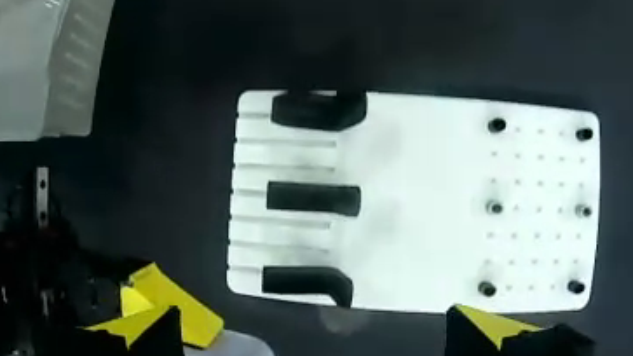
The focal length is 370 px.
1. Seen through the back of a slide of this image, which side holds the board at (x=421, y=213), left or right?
Left.
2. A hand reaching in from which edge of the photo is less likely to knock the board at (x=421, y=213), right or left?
Left.
